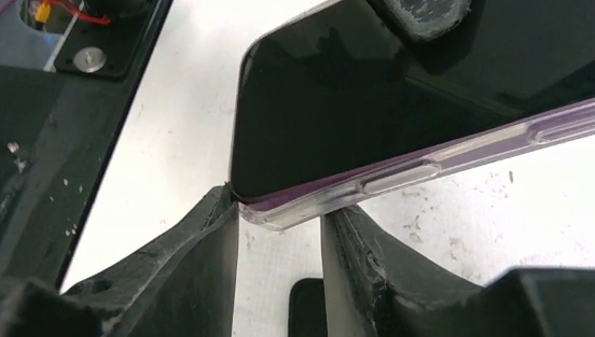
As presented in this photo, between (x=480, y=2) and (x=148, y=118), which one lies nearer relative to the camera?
(x=480, y=2)

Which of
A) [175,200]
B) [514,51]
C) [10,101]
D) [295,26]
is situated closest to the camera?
[514,51]

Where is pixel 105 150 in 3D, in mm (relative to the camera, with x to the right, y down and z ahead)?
(-165, -16, 396)

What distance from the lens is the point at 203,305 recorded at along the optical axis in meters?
0.083

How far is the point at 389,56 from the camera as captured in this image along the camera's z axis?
125 mm

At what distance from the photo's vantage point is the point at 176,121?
417 millimetres

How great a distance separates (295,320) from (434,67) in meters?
0.256

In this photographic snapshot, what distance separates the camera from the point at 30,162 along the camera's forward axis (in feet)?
1.259

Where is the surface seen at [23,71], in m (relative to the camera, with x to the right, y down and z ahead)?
(-0.259, -0.091, 0.430)

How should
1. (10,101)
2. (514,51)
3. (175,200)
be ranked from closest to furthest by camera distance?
1. (514,51)
2. (175,200)
3. (10,101)

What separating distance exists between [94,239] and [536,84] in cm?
33.6

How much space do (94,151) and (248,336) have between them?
0.202 m

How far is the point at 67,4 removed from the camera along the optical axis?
0.455 metres

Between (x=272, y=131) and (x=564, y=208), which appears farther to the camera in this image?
(x=564, y=208)

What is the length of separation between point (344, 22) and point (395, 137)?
4.8cm

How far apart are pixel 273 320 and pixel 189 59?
0.857ft

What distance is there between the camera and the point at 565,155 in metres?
0.429

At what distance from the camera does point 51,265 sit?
343 mm

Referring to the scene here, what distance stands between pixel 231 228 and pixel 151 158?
29.9 centimetres

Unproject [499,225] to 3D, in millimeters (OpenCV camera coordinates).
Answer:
(166, 47, 388)

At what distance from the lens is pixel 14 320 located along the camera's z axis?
33 mm

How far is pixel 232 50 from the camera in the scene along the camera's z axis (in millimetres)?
466

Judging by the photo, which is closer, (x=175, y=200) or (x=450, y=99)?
(x=450, y=99)
